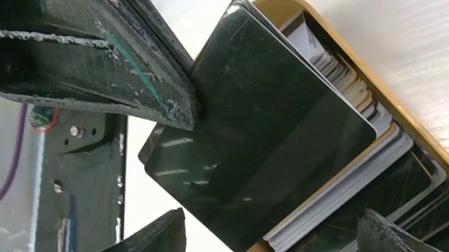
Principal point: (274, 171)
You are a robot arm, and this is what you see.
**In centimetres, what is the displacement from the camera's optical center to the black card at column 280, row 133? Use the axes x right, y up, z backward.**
(0.2, 1.1, -12.1)

